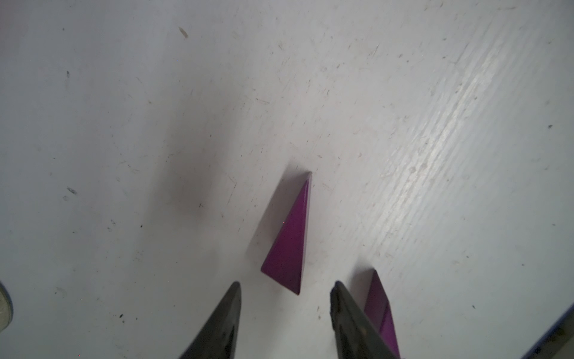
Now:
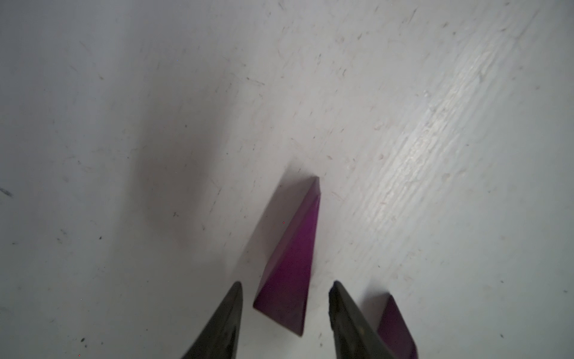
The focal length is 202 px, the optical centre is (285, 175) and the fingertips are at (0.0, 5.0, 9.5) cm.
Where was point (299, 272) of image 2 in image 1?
[295, 241]
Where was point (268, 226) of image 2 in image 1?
[273, 213]
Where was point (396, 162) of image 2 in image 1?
[372, 159]
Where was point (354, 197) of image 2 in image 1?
[340, 188]
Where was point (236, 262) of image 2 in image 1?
[247, 244]
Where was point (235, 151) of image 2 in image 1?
[247, 153]
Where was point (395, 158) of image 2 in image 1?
[371, 155]
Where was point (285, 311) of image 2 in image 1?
[284, 274]
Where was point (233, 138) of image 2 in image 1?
[245, 144]
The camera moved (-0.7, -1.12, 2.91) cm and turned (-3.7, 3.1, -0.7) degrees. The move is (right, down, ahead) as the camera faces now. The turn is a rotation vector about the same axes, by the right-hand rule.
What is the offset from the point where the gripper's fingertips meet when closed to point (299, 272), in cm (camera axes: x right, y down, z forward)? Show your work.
Same point in image 1: (295, 241)
Lens distortion: small
With the camera's turn undone = (295, 241) rotated by (3.7, -3.1, 0.7) degrees = (283, 227)
Parallax in y = 227 - 272 = -45 px
Pixels from centre = 227 - 175 = 52 px
Depth = (focal length × move down - pixels from centre × move ahead) / parallax = (202 × (-1.12) - 52 × 2.91) / (-45) = (-226.24 - 151.32) / (-45) = -377.56 / (-45) = 8.4 cm
Right of the camera ≈ 0.6 cm
Down from the camera ≈ 3.8 cm
Offset = (right, down, depth) - fingertips = (0.6, 3.8, 8.4) - (0.0, 5.0, 9.5) = (0.6, -1.2, -1.1) cm
Would closing now pinch that exact spot? maybe
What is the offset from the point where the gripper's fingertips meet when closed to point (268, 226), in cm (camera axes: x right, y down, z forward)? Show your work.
Same point in image 1: (273, 213)
Lens distortion: small
With the camera's turn undone = (273, 213) rotated by (3.7, -3.1, 0.7) degrees = (262, 200)
Parallax in y = 200 - 226 = -26 px
Pixels from centre = 200 - 175 = 25 px
Depth = (focal length × move down - pixels from centre × move ahead) / parallax = (202 × (-1.12) - 25 × 2.91) / (-26) = (-226.24 - 72.75) / (-26) = -298.99 / (-26) = 11.5 cm
Right of the camera ≈ -1.0 cm
Down from the camera ≈ 2.7 cm
Offset = (right, down, depth) - fingertips = (-1.0, 2.7, 11.5) - (0.0, 5.0, 9.5) = (-1.0, -2.3, 2.0) cm
Would closing now pinch that exact spot? no
